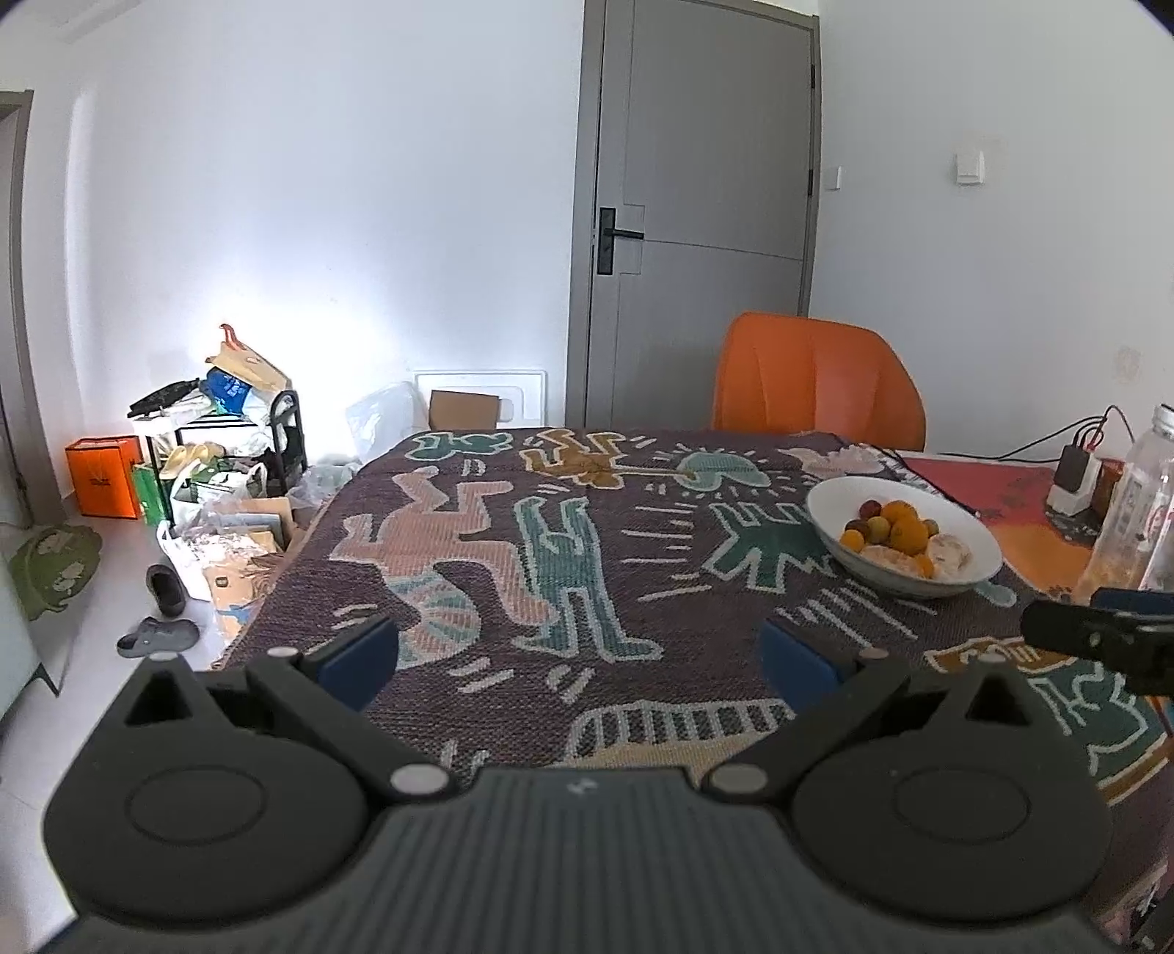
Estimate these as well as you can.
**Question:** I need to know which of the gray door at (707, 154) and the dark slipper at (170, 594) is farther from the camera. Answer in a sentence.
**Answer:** Of the gray door at (707, 154) and the dark slipper at (170, 594), the camera is farther from the gray door.

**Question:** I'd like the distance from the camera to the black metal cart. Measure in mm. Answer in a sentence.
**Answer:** The camera sees the black metal cart at a depth of 1743mm.

